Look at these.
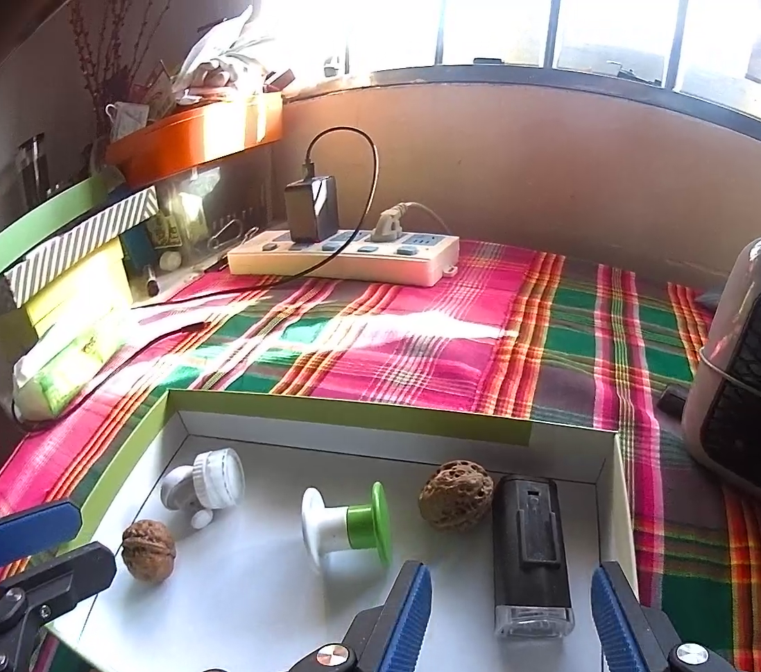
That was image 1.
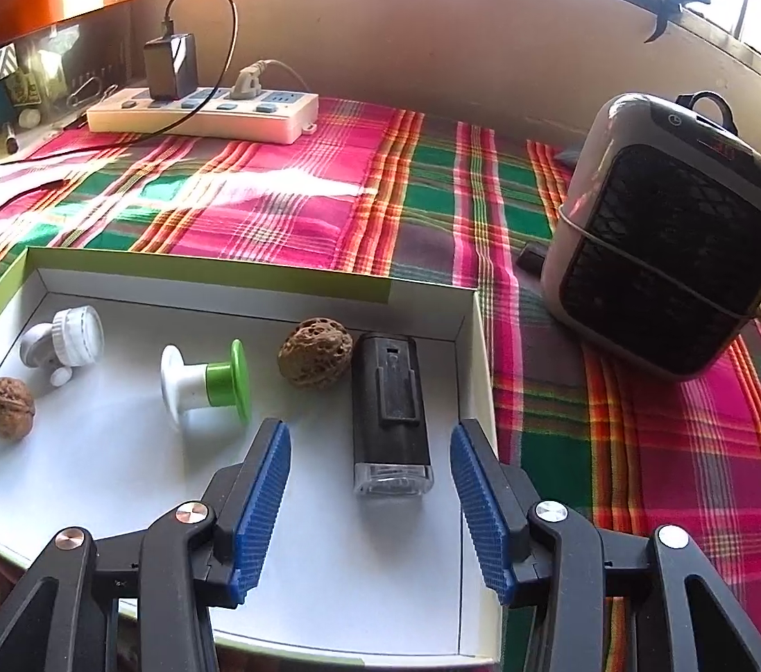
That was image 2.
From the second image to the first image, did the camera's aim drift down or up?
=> Up.
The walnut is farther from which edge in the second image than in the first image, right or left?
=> Right.
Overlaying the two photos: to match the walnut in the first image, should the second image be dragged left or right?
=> Right.
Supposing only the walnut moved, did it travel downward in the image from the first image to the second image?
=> No.
